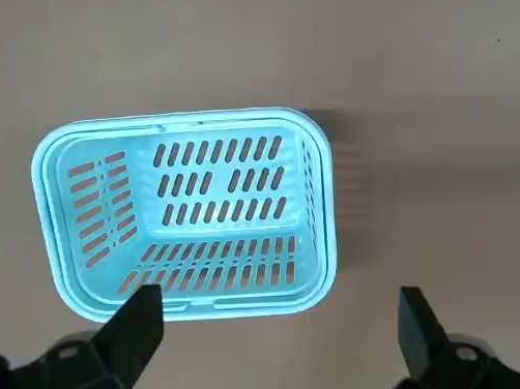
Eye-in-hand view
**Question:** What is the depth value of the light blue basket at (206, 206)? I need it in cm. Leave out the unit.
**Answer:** 62.2

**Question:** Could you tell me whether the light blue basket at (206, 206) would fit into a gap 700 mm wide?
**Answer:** yes

